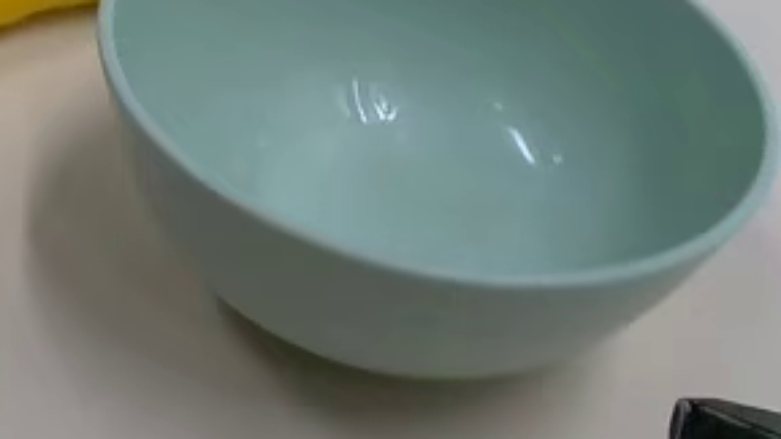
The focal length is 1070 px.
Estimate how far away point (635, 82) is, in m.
0.25
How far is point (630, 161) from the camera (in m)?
0.24
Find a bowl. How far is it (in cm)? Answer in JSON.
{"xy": [432, 120], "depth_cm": 26.5}
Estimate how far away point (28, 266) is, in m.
0.24
